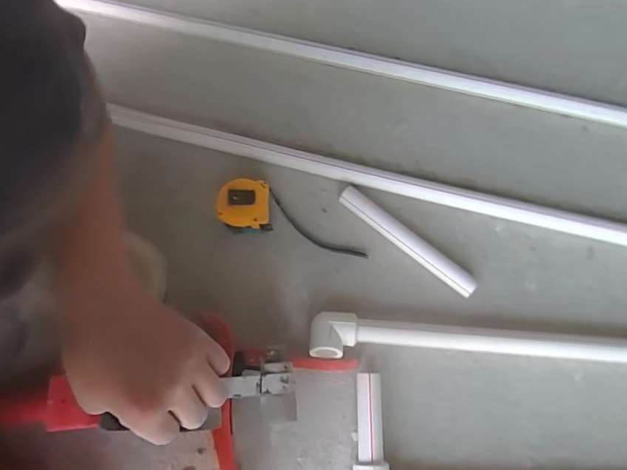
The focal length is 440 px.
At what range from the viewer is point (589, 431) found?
1.583 ft

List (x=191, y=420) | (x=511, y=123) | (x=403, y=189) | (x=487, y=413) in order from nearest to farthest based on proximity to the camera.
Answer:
(x=191, y=420), (x=487, y=413), (x=403, y=189), (x=511, y=123)

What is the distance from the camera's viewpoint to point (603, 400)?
1.620 feet

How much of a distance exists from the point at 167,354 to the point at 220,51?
519mm

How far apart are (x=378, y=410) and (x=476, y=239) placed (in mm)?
247

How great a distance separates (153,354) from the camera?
313 mm

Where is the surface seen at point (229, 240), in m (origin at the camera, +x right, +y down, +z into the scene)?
(-0.105, 0.007, 0.554)

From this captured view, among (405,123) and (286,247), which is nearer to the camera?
(286,247)

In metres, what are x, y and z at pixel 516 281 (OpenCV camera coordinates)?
(0.251, 0.058, 0.545)

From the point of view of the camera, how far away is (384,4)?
2.340 feet

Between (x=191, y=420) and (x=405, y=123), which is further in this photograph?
(x=405, y=123)

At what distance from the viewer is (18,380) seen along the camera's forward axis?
488mm

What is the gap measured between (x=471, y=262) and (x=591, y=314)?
5.73 inches

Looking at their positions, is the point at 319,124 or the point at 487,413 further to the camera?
the point at 319,124

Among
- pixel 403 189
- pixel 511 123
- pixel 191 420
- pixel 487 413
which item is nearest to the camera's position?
pixel 191 420

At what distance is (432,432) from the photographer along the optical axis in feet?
1.568

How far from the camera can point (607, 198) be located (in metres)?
0.594

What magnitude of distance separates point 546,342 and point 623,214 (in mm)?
238

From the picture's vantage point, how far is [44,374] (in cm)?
49.7

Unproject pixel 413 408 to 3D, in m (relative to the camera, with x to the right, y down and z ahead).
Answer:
(0.110, 0.192, 0.486)

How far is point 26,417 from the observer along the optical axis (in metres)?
0.446

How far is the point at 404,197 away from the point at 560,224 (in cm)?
19.9

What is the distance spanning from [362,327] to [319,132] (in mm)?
292
